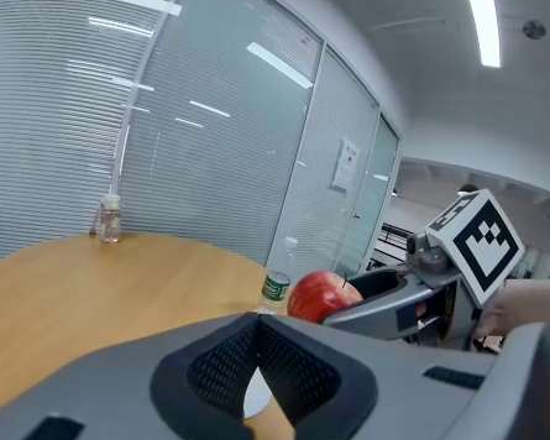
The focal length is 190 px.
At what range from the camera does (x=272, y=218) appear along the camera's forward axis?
4.425ft

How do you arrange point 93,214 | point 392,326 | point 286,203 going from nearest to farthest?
point 392,326, point 93,214, point 286,203

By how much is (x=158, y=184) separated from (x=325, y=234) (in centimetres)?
153.7

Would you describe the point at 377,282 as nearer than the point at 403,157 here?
Yes

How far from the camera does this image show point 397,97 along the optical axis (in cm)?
218.7

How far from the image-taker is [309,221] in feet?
5.369

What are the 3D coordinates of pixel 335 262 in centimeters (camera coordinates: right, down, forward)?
(73.5, 51.0, 218.2)

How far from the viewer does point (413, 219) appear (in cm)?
491.3

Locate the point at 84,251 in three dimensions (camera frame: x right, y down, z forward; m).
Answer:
(-0.629, 0.101, 0.436)

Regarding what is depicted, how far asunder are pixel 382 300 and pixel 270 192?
1.172 m

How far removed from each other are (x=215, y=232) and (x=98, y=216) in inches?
25.43

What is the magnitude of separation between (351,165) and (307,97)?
0.858 meters

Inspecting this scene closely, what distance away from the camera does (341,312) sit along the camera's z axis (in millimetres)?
137

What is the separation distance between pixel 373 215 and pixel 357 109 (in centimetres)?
150.4

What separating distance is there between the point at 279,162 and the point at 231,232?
0.576 meters

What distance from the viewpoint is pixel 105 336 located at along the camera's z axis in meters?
0.231

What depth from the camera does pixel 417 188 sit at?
4691mm

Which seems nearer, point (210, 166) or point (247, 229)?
point (210, 166)

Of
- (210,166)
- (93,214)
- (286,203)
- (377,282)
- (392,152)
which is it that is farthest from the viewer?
(392,152)

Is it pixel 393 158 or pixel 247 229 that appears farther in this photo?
pixel 393 158

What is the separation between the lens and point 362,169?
78.37 inches

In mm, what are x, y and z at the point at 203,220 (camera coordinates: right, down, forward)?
(-409, 2, 1018)

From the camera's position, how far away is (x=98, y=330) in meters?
0.233
